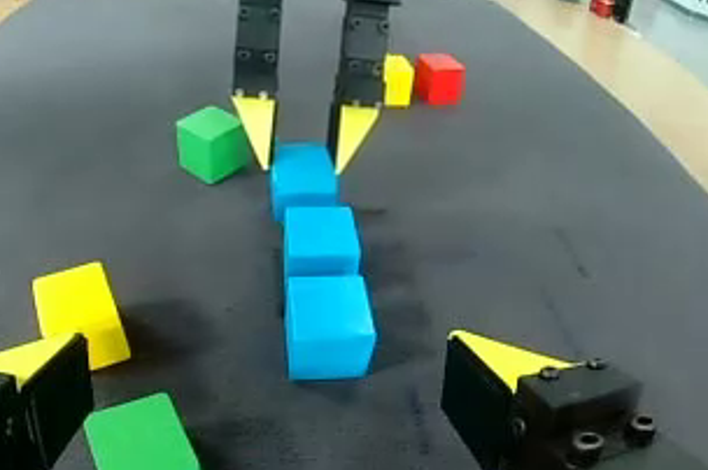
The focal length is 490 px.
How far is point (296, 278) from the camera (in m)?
0.185
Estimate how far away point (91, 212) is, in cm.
25.5
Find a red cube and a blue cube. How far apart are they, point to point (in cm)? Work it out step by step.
Red cube: pixel (439, 73), depth ≈ 36.0 cm
Blue cube: pixel (329, 322), depth ≈ 16.9 cm
Offset in the image plane ≈ 16.3 cm
Depth offset = 36.0 − 16.9 = 19.1 cm
Distance = √(offset in the image plane² + depth offset²) = √(16.3² + 19.1²) = 25.1 cm
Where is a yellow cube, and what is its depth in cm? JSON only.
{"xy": [71, 298], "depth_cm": 16.8}
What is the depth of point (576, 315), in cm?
20.4
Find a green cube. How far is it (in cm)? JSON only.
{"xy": [147, 468], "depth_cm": 11.9}
